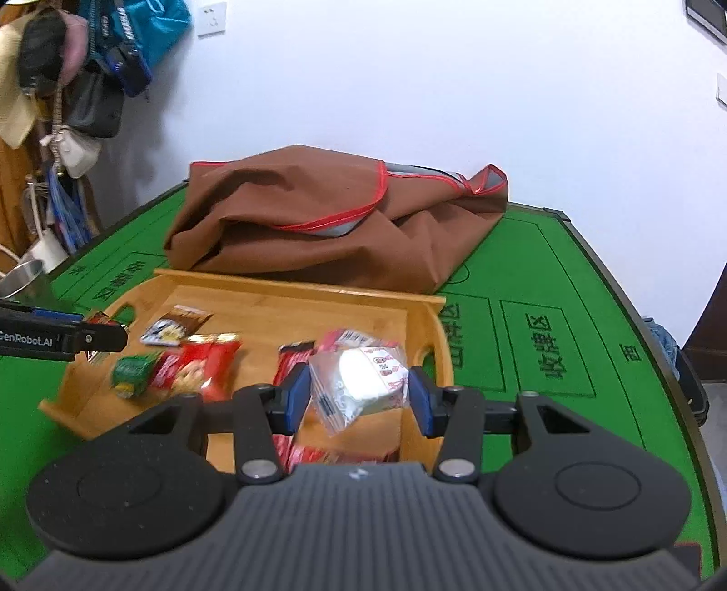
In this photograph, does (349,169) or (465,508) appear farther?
(349,169)

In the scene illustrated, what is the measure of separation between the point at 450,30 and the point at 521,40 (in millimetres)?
162

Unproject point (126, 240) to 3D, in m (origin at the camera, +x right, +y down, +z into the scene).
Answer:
(-0.449, -0.095, 0.540)

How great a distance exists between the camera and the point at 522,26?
51.0cm

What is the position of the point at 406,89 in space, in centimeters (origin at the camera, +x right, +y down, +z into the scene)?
(10.8, -44.6, 65.6)

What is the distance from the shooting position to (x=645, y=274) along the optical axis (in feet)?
2.455

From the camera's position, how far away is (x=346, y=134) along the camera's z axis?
741 mm

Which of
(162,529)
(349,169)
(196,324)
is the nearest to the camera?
(162,529)

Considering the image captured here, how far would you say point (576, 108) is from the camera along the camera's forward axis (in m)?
0.583

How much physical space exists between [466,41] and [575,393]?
0.705m

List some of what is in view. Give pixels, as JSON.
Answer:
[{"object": "clear packet", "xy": [358, 387]}]

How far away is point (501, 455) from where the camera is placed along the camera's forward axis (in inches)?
9.38

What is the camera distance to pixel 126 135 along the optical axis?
815 mm

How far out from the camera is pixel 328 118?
2.380ft

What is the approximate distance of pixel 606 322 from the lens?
38.6 cm

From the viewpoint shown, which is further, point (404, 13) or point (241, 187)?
point (404, 13)

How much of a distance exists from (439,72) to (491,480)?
0.779m

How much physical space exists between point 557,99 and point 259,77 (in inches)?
27.95
